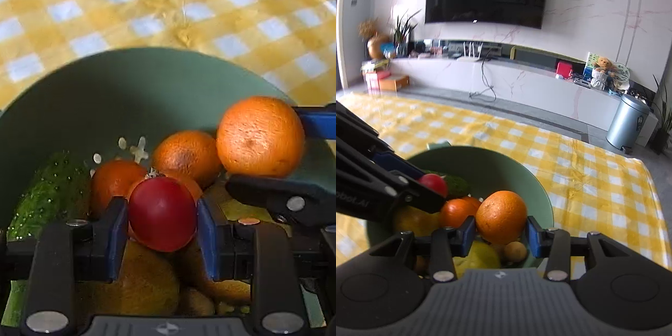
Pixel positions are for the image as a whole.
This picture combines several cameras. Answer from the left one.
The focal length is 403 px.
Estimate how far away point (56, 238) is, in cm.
9.3
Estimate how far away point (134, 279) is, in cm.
17.6
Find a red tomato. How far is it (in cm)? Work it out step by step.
Location: (163, 213)
Edge pixels: (162, 175), (162, 252)
Apparent size = 252 - 175 = 77 px
Real size ~ 2.9 cm
Depth = focal length * real size / apparent size = 403 * 2.9 / 77 = 15.2 cm
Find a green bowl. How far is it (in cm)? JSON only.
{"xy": [111, 85], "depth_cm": 24.9}
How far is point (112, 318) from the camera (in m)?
0.06
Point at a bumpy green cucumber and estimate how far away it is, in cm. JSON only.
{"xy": [47, 194], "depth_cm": 18.0}
